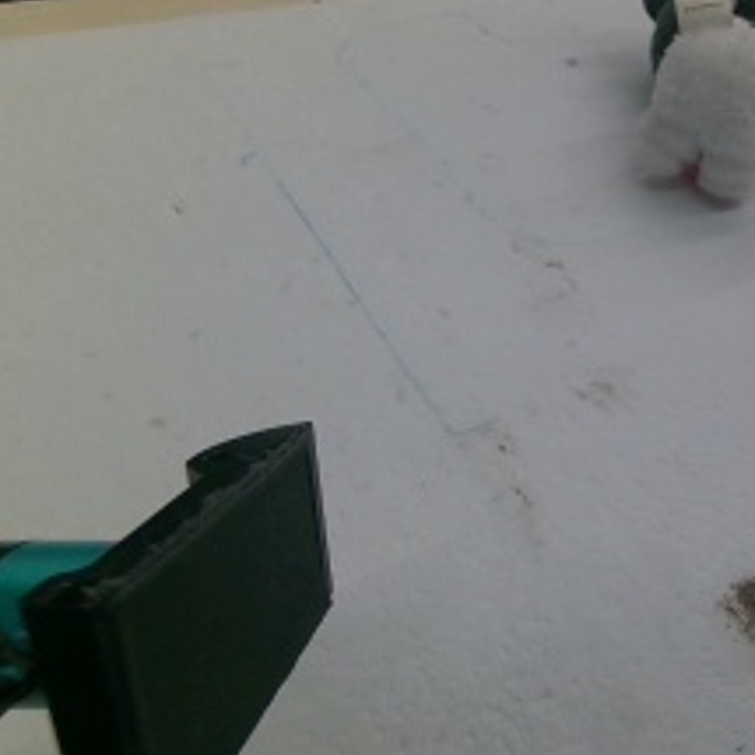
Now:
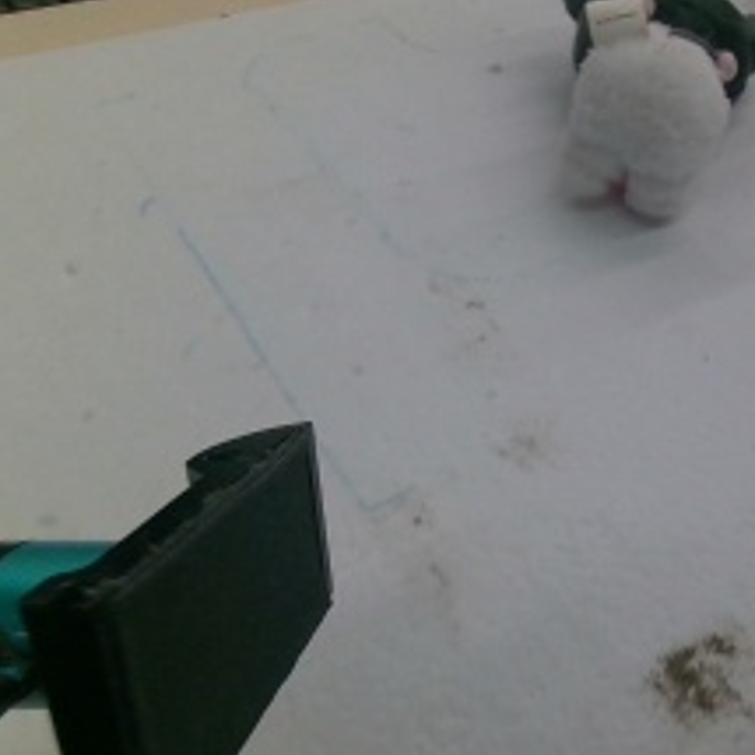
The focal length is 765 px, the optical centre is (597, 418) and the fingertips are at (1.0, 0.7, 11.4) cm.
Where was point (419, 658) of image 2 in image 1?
[504, 568]
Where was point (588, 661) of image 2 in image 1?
[663, 583]
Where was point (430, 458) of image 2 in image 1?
[513, 394]
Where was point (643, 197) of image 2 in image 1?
[715, 179]
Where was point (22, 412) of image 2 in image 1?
[136, 329]
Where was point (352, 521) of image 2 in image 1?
[441, 445]
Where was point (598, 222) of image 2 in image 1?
[670, 201]
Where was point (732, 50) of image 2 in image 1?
out of view
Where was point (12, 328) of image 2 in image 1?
[124, 255]
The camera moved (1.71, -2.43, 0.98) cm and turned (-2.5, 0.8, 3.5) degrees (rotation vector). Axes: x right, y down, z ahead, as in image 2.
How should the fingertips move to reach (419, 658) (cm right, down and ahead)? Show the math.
Same point in image 1: (504, 568)
Lens distortion: small
Without the rotation = (504, 568) rotated by (2.5, -0.8, -3.5) degrees = (502, 540)
Disparity in y = 540 - 658 = -118 px
Pixels from centre = 540 - 418 = 122 px
Depth = (focal length * move down - pixels from centre * move ahead) / disparity = (765 * (-2.43) - 122 * 0.98) / (-118) = (-1858.95 - 119.56) / (-118) = -1978.51 / (-118) = 16.8 cm
Right of the camera = (x - centre x) * depth / focal length = (419 - 597) * 16.8 / 765 = -3.9 cm
Down from the camera = (y - centre y) * depth / focal length = (658 - 418) * 16.8 / 765 = 5.3 cm
Offset = (right, down, depth) - fingertips = (-3.9, 5.3, 16.8) - (1.0, 0.7, 11.4) = (-4.9, 4.6, 5.4) cm
Is that point where the fingertips would close? no
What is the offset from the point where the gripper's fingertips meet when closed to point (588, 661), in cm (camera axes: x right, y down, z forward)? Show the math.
Same point in image 1: (663, 583)
Lens distortion: small
Without the rotation = (663, 583) rotated by (2.5, -0.8, -3.5) degrees = (661, 544)
Disparity in y = 544 - 661 = -117 px
Pixels from centre = 544 - 418 = 126 px
Depth = (focal length * move down - pixels from centre * move ahead) / disparity = (765 * (-2.43) - 126 * 0.98) / (-117) = (-1858.95 - 123.48) / (-117) = -1982.43 / (-117) = 16.9 cm
Right of the camera = (x - centre x) * depth / focal length = (588 - 597) * 16.9 / 765 = -0.2 cm
Down from the camera = (y - centre y) * depth / focal length = (661 - 418) * 16.9 / 765 = 5.4 cm
Offset = (right, down, depth) - fingertips = (-0.2, 5.4, 16.9) - (1.0, 0.7, 11.4) = (-1.2, 4.7, 5.5) cm
Is that point where the fingertips would close? no
